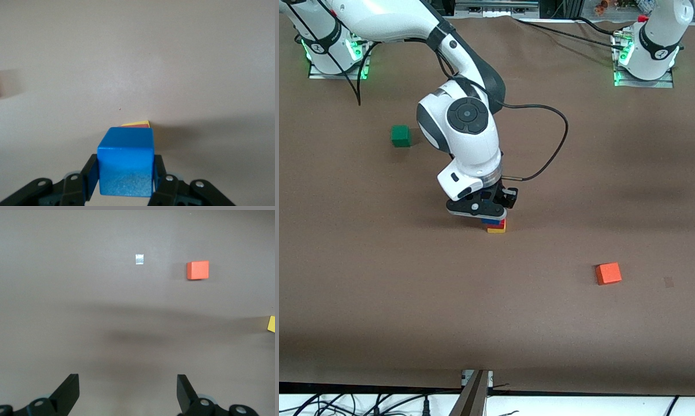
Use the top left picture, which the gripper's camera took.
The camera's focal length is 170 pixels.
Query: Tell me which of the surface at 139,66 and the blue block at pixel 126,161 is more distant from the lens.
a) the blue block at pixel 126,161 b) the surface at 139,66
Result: b)
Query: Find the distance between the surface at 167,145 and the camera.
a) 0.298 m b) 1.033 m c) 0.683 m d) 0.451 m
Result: a)
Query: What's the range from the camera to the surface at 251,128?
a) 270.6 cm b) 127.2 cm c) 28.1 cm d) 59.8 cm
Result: c)
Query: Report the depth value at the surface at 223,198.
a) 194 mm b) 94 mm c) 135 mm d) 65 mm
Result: b)
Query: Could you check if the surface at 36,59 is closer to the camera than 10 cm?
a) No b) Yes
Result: a)
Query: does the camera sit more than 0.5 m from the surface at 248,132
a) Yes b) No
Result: b)
